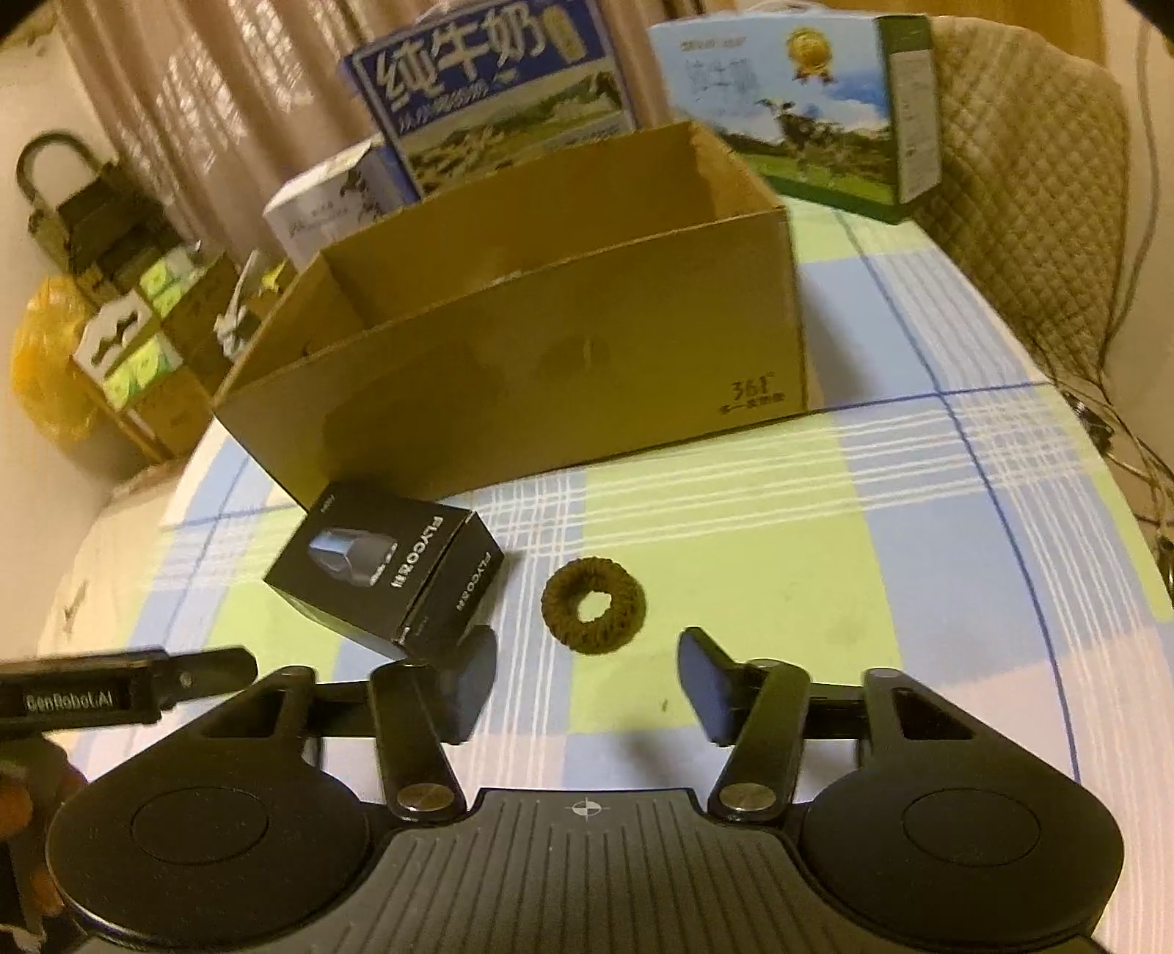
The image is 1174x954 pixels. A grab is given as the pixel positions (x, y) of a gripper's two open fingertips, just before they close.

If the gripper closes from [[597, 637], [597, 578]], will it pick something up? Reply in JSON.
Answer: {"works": false, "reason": "too_narrow"}

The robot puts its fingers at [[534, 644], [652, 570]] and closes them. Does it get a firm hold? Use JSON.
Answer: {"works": true}

